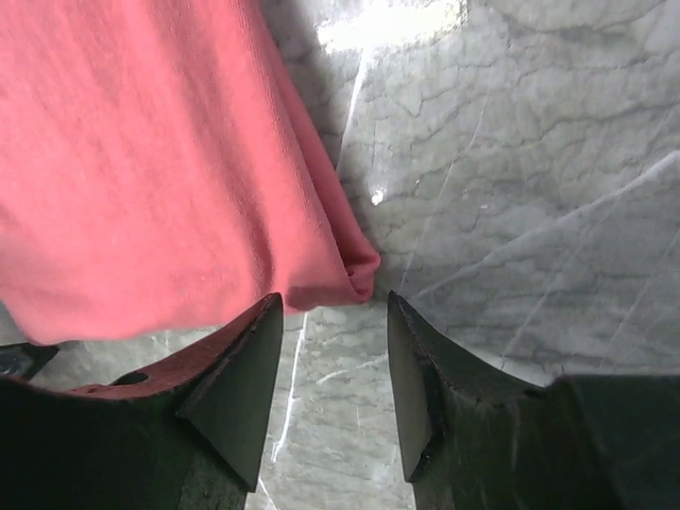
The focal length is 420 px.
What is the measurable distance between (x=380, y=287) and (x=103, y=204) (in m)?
0.131

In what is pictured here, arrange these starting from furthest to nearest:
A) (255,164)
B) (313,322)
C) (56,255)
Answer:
1. (56,255)
2. (313,322)
3. (255,164)

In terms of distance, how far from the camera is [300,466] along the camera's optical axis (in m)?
0.220

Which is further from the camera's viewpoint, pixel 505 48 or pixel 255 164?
pixel 255 164

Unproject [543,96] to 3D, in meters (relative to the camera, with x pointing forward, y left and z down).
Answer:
(0.105, -0.050, -0.040)

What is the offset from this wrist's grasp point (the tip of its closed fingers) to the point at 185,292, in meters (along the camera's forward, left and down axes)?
(0.038, 0.068, 0.000)

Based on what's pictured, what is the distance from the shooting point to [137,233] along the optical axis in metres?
0.185

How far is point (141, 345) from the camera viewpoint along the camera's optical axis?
0.788ft

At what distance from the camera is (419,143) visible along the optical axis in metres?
0.124

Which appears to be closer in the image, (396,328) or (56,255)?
(396,328)

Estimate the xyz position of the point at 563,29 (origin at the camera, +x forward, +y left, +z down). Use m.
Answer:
(0.098, -0.051, -0.053)

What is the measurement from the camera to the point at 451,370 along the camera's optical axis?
0.082 metres

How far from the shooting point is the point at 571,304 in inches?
4.87

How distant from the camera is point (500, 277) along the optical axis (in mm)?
130

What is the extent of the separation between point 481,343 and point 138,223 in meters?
0.149

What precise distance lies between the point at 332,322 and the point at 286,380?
0.048 m

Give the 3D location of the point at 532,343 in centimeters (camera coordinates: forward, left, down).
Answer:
(13.4, -5.9, 2.9)

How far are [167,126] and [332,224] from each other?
72mm

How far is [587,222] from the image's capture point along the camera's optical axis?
113 millimetres

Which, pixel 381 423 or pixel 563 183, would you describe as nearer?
pixel 563 183

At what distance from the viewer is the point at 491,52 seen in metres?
0.106

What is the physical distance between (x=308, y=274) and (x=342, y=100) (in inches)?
2.36

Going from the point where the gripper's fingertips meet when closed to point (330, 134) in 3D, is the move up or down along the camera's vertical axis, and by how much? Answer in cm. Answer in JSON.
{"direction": "up", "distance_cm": 5.7}

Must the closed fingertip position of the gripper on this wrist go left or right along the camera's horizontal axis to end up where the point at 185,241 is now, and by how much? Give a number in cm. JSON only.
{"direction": "left", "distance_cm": 6.3}

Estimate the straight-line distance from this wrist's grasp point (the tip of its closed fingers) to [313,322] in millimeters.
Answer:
27

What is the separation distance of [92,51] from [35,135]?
0.059 meters

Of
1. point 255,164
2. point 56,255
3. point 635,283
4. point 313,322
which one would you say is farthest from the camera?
point 56,255
